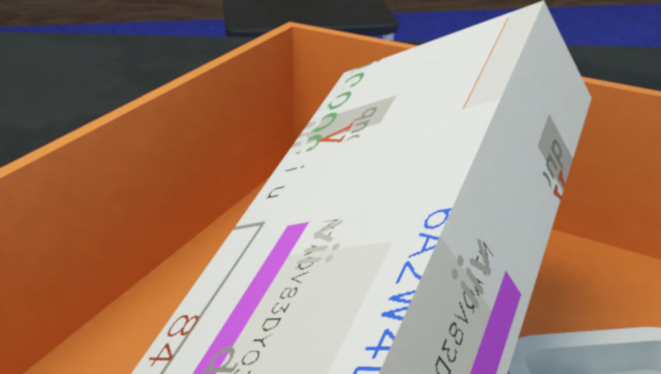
In this picture, how far from the camera is the spot at 204,227, in mm? Leave out the unit.
=> 309
The spot at 270,273 and the spot at 332,139: which of them is farther from the lens?
=> spot at 332,139
Which is closer: the spot at 219,114, the spot at 569,0?
=> spot at 219,114
I'd like the distance from the camera to the spot at 206,372. Give it in mm. Leave out the unit.
=> 165
Quick one: depth of the spot at 337,254, in mm? Leave out the unit.
=> 171
